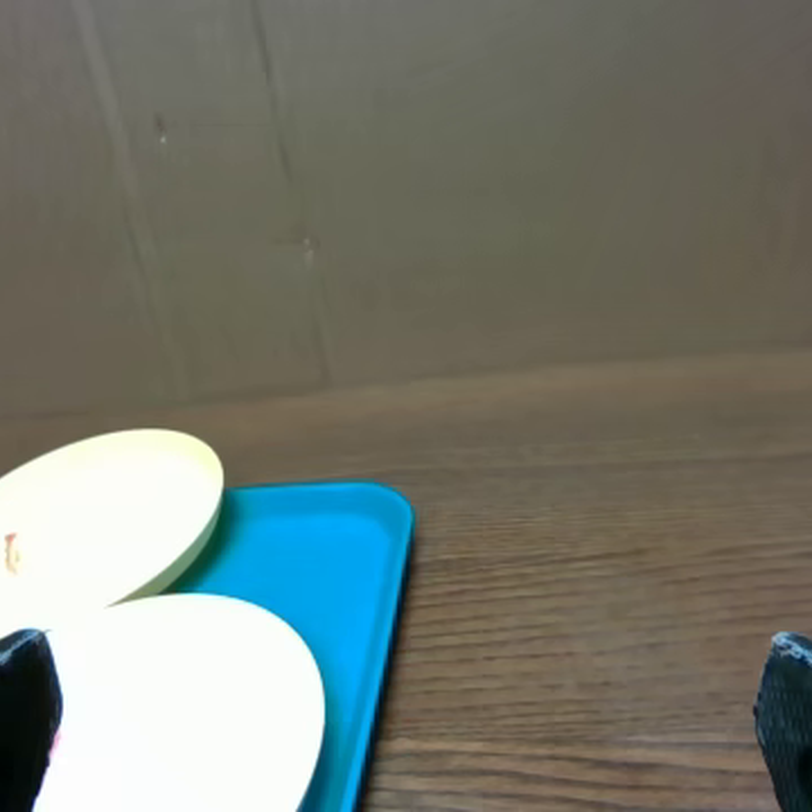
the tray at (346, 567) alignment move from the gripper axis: 1.4in to the left / 7.2in down
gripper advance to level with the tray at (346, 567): 10.4in
